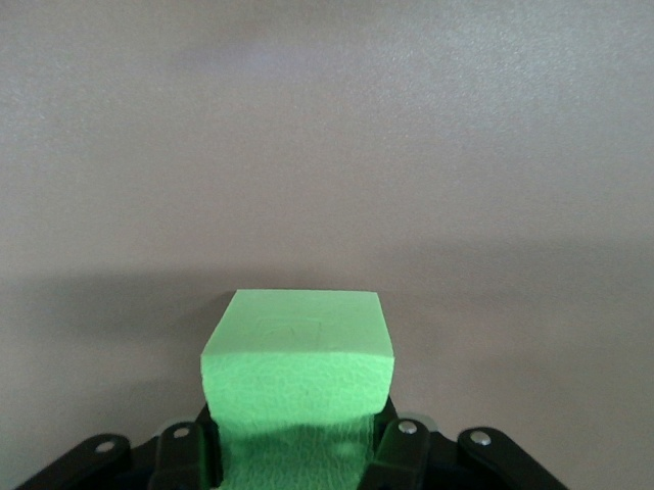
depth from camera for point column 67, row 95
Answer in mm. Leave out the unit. 164
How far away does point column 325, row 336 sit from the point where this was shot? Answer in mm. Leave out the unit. 125
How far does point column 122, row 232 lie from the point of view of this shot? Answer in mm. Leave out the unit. 174
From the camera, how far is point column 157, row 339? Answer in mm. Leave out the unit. 183
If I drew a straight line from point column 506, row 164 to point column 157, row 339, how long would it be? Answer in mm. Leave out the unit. 175
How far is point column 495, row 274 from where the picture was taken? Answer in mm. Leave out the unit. 178
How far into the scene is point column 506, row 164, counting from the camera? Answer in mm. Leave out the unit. 169
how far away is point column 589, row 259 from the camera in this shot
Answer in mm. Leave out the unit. 177
